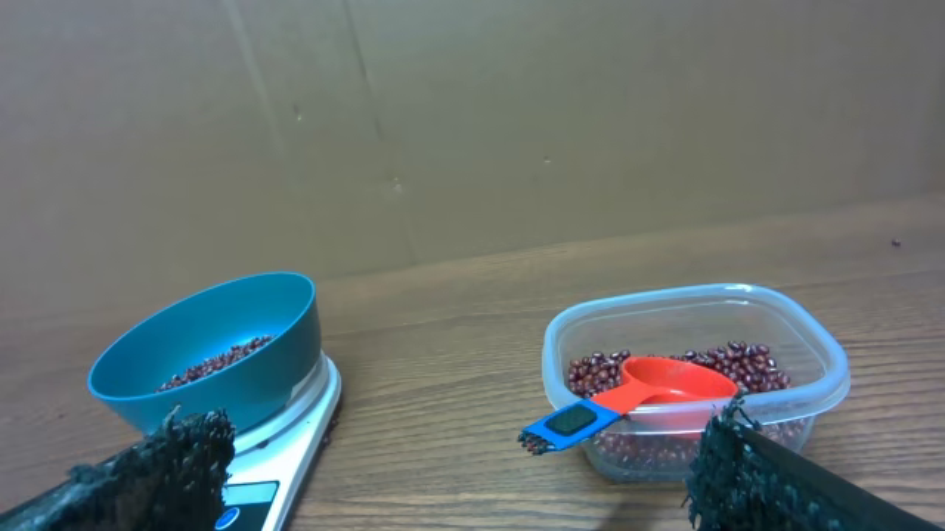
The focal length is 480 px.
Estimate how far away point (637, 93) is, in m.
0.533
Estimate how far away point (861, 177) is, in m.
0.542
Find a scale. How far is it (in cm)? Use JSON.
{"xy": [281, 444], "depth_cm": 35.1}
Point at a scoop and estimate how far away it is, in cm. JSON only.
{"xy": [684, 376], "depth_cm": 30.4}
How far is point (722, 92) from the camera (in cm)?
52.2
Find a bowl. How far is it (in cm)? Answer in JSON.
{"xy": [260, 304], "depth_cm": 44.7}
